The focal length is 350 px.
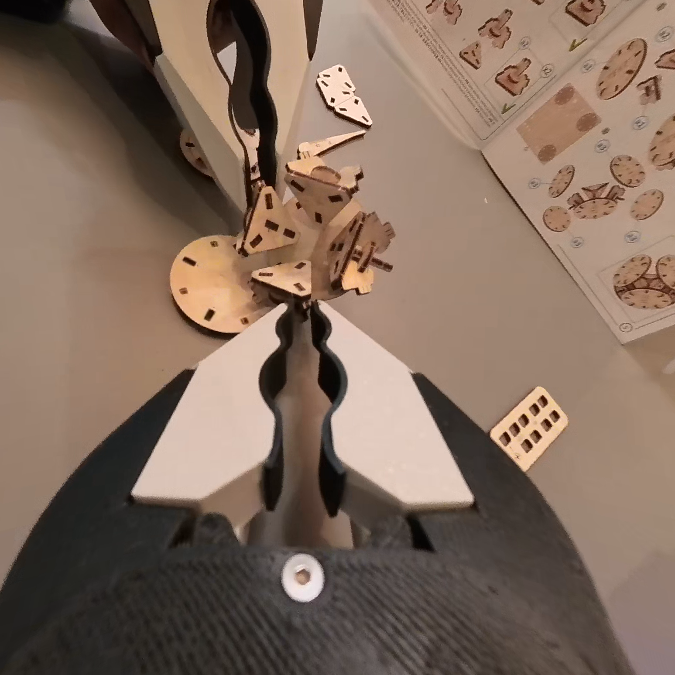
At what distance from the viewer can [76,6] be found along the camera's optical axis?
0.673ft

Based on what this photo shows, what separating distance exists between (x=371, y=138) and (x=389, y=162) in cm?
2.3

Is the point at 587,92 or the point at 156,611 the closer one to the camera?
the point at 156,611

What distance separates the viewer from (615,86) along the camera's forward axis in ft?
0.79

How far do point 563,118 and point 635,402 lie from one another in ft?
0.65

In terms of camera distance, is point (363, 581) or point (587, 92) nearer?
point (363, 581)

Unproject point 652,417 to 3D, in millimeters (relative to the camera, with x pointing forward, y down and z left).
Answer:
(245, 51, -198)

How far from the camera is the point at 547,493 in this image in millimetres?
194

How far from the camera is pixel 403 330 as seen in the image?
0.659 ft

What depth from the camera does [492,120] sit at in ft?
0.94

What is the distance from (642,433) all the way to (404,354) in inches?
6.44

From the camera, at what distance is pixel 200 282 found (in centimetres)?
16.1

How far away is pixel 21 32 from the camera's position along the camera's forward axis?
18.2cm

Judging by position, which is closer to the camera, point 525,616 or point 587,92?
point 525,616

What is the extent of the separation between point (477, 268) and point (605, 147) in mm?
116

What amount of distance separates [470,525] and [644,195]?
0.28m

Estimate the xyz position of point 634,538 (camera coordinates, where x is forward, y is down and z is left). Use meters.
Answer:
(0.202, 0.105, -0.154)

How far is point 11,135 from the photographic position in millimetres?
158

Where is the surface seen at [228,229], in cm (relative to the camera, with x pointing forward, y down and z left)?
(18.4, -5.8, 6.0)

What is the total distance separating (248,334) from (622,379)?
0.26 m

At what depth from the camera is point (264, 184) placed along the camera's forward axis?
0.500 feet
